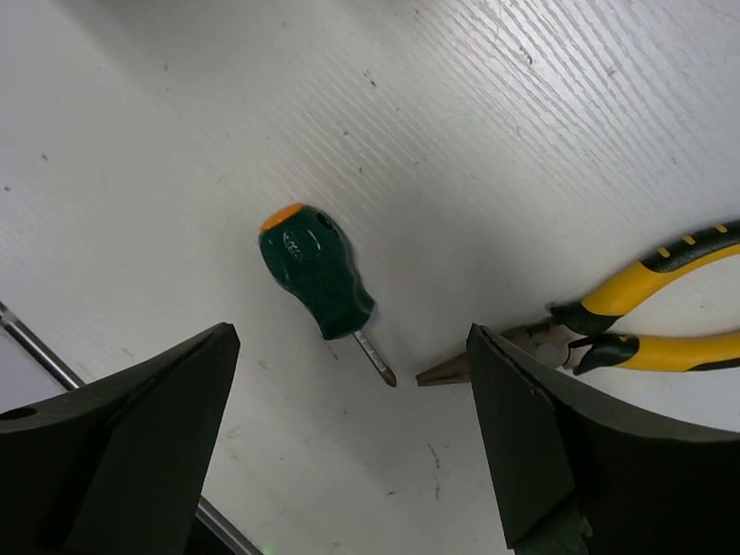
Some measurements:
Prompt: does the gripper's pointing line pass within 4 centimetres of the stubby green-handled screwdriver at pixel <304, 248>
Write 1 for yes and 0 for no.
Response: 1

Prompt: how far forward along the tool axis is the stubby green-handled screwdriver at pixel <304, 248> relative to the finger tips
Roughly is fine. Spell it out.
Response: five centimetres

